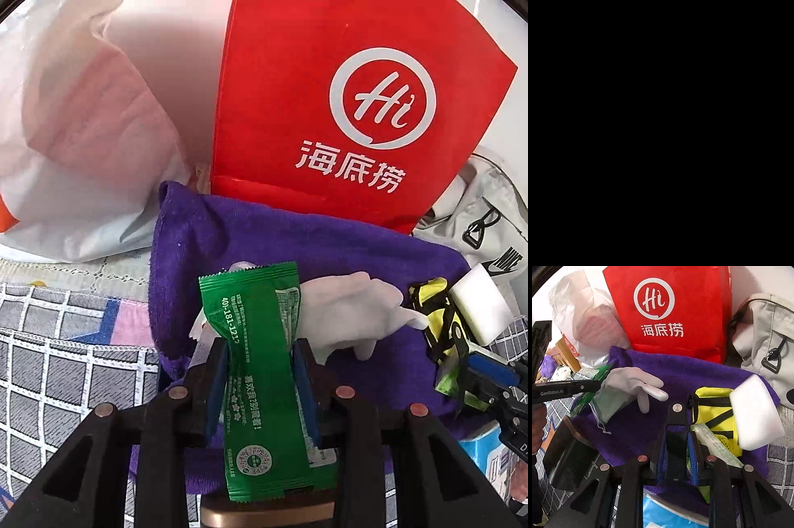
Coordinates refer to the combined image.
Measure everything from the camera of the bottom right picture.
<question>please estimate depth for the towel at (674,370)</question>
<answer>roughly 24.6 cm</answer>
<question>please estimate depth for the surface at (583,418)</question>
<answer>roughly 22.1 cm</answer>
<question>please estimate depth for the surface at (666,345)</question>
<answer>roughly 23.5 cm</answer>
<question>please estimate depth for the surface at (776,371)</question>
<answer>roughly 12.6 cm</answer>
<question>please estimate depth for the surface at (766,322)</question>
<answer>roughly 10.9 cm</answer>
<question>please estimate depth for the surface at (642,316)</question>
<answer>roughly 20.5 cm</answer>
